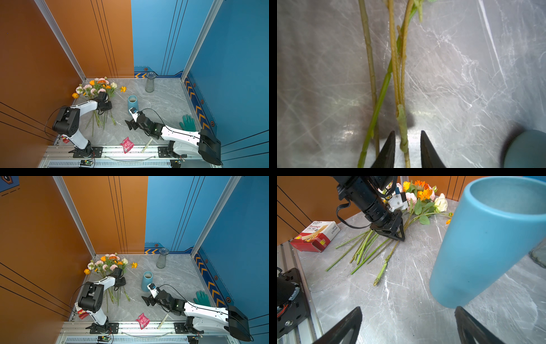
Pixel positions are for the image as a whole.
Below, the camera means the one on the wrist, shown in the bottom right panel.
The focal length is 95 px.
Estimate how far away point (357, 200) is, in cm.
20.5
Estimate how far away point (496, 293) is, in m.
0.234
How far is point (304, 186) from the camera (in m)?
0.395
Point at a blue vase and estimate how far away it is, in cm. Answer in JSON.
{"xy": [487, 241], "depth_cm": 7.8}
